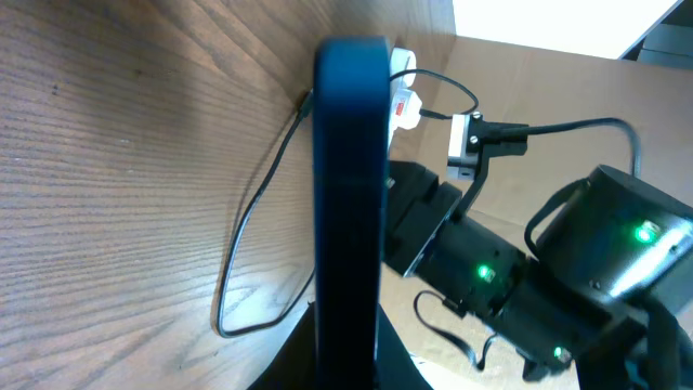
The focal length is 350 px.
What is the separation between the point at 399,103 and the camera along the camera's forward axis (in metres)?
0.481

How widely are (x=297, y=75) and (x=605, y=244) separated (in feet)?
0.830

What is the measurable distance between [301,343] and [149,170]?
0.173 metres

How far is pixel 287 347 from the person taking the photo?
0.067 meters

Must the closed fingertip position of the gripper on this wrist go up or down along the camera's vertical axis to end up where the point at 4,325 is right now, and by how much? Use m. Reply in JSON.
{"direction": "down", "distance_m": 0.025}

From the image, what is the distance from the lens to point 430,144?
931 mm

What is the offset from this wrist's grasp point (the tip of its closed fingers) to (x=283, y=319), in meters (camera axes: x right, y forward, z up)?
(-0.086, 0.365, -0.128)

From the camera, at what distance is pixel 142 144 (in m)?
0.189

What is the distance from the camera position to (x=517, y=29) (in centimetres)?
78.2

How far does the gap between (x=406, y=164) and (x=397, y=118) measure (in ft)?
0.908

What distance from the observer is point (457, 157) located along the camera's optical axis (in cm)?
25.0

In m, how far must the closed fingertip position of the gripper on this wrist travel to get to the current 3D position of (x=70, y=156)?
0.149

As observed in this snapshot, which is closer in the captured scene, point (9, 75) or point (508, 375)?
point (9, 75)

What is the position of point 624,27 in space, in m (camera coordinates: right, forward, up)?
(0.529, 0.669, 0.323)

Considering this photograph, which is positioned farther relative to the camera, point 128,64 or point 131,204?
point 131,204

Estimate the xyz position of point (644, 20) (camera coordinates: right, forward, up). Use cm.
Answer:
(53.8, 63.4, 31.9)

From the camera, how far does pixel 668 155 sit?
73.2 centimetres

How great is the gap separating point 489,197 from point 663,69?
432 mm

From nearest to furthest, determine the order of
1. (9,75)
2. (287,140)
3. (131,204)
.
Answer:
(9,75) → (131,204) → (287,140)

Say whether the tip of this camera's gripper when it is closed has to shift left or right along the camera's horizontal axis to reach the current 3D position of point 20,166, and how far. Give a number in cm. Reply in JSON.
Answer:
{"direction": "left", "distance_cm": 13.3}

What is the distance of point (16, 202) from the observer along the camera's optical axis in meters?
0.145

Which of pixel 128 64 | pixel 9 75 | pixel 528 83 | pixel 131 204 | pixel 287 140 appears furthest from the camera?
pixel 528 83

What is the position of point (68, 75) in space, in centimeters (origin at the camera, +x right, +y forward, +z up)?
(-11.9, 14.7, 5.1)

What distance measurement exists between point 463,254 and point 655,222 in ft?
0.314

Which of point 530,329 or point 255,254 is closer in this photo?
point 530,329

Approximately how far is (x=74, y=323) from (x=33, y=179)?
0.282ft

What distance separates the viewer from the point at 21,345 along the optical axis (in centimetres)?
16.6
